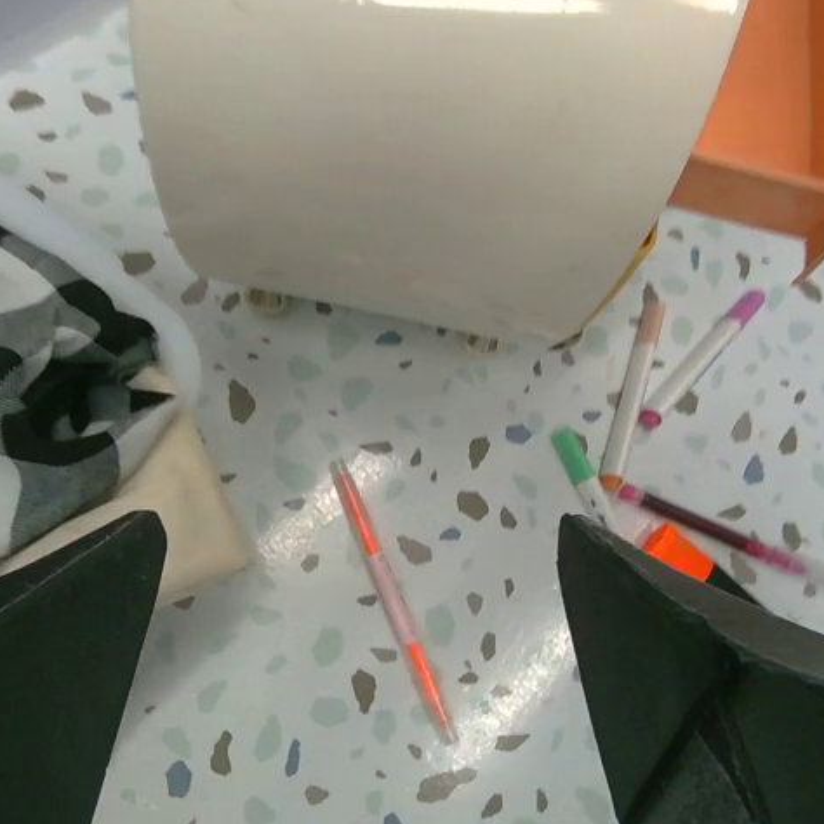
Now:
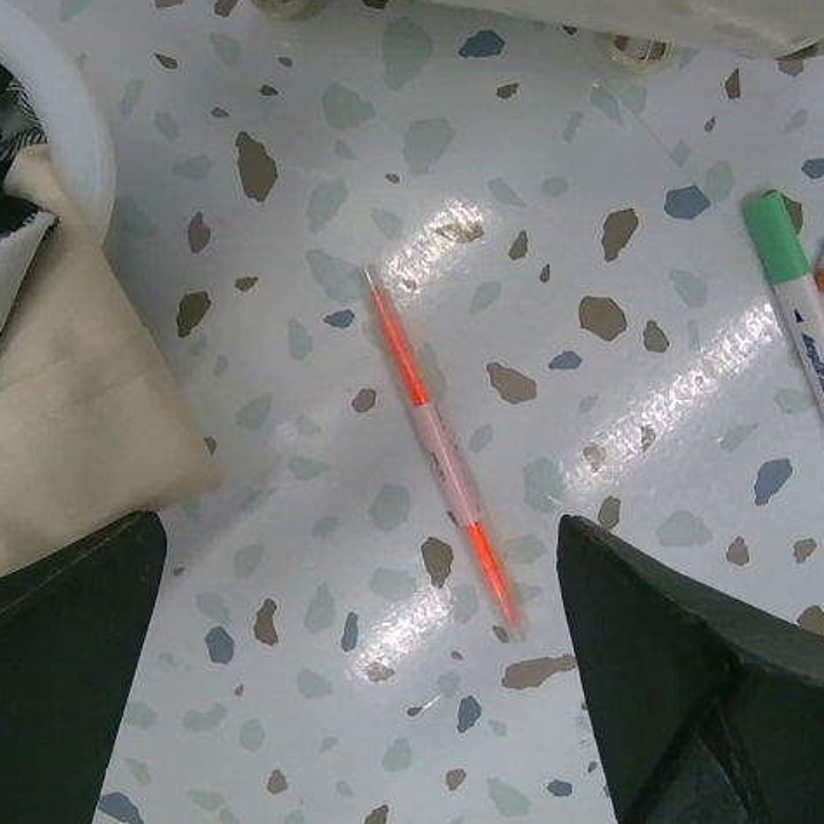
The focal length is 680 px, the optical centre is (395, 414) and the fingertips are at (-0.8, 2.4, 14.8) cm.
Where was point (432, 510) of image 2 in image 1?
[360, 646]
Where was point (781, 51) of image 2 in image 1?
[552, 343]
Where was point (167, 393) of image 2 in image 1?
[226, 505]
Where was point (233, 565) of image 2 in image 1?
[198, 701]
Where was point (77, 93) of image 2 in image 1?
[187, 341]
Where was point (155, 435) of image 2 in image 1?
[225, 524]
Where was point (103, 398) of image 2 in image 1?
[195, 497]
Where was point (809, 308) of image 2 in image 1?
[598, 496]
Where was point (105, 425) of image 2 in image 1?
[197, 513]
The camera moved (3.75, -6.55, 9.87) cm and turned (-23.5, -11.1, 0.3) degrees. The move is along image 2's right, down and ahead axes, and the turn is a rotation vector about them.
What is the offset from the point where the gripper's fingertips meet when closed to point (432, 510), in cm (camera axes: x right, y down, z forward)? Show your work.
Same point in image 1: (360, 646)
Lens distortion: small
Without the rotation = (360, 646) rotated by (23.5, 11.1, -0.3) degrees = (493, 358)
Parallax in y = 358 - 510 = -152 px
Pixels from centre = 358 - 414 = -56 px
Depth = (focal length * move down - pixels from centre * move ahead) / parallax = (680 * (-6.55) - (-56) * 9.87) / (-152) = (-4454 - (-552.72)) / (-152) = -3901.28 / (-152) = 25.7 cm
Right of the camera = (x - centre x) * depth / focal length = (432 - 395) * 25.7 / 680 = 1.4 cm
Down from the camera = (y - centre y) * depth / focal length = (510 - 414) * 25.7 / 680 = 3.6 cm
From the fingertips = (right, down, depth) - fingertips = (1.4, 3.6, 25.7) - (-0.8, 2.4, 14.8) = (2.2, 1.2, 10.9) cm
Between the fingers? no
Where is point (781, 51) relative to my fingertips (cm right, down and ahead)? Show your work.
Same point in image 1: (552, 343)
Lens distortion: too large to triangulate
Depth by eye ~ 14.9 cm
Right of the camera ~ 8.6 cm
Down from the camera ~ -8.1 cm
From the fingertips = (right, down, depth) - fingertips = (8.6, -8.1, 14.9) - (-0.8, 2.4, 14.8) = (9.4, -10.5, 0.1) cm
Between the fingers? no
